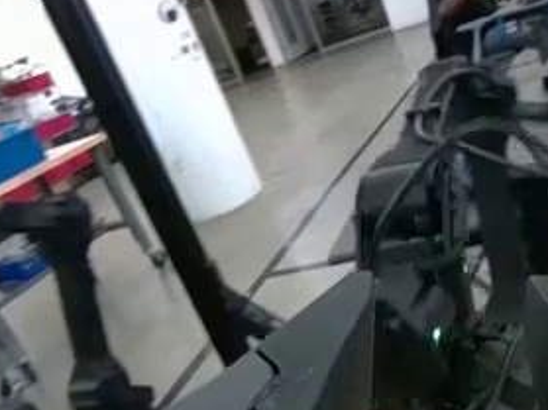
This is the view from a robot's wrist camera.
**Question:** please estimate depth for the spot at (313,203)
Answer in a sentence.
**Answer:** The range from the camera to the spot at (313,203) is 4.58 m.

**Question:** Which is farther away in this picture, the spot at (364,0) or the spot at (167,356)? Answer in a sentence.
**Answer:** Of the two, the spot at (364,0) and the spot at (167,356), the farther is the spot at (364,0).

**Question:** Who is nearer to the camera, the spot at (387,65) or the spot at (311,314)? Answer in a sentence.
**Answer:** Measured from the camera, the closer of the spot at (387,65) and the spot at (311,314) is the spot at (311,314).

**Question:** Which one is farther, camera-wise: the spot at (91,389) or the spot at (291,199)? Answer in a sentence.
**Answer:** Of the pair the spot at (91,389) and the spot at (291,199), the one farther out is the spot at (291,199).

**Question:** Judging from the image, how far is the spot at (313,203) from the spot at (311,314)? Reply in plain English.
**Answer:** Straight-line distance, the spot at (313,203) to the spot at (311,314): 4.51 m.

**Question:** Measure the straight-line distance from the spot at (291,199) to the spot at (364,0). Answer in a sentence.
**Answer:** The actual distance between the spot at (291,199) and the spot at (364,0) is close to 2.30 m.

